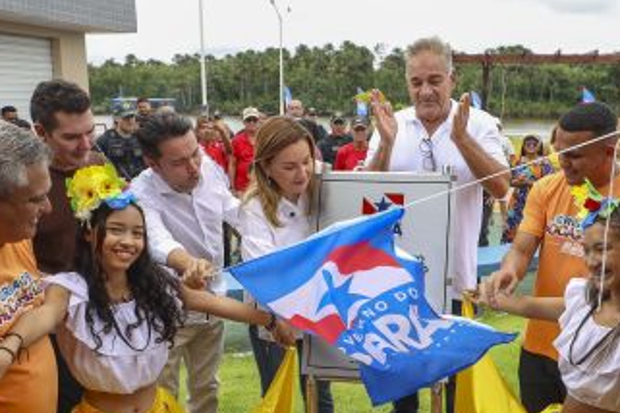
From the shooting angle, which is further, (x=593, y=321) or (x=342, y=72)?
(x=342, y=72)

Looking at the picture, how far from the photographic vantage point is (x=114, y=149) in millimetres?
11717

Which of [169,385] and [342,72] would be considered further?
[342,72]

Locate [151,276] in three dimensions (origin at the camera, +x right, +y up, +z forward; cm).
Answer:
(-64, -30, 305)

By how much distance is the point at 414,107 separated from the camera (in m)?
4.28

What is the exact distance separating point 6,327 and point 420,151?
241cm

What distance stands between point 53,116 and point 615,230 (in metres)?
2.96

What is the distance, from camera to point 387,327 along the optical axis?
2.98 meters

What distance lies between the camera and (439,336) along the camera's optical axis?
2.97 meters

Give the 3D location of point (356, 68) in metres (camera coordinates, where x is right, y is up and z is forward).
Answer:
(4.12, 11.46, 64.50)

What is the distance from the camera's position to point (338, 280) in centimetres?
307

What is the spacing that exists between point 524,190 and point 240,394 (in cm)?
819

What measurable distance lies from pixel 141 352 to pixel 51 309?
0.38 metres

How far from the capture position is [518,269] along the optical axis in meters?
3.67

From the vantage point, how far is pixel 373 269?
10.0 ft

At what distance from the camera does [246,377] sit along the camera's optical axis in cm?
676

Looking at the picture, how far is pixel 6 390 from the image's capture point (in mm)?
2560

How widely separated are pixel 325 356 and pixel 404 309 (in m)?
0.71

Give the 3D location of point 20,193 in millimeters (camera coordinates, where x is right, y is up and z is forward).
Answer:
(-953, 29, 2531)

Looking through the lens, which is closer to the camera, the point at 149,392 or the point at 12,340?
the point at 12,340

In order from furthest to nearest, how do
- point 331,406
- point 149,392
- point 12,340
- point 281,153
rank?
point 331,406
point 281,153
point 149,392
point 12,340

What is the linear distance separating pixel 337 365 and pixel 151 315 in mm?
1001

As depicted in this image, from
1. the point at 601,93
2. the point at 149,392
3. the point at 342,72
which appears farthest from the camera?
the point at 342,72
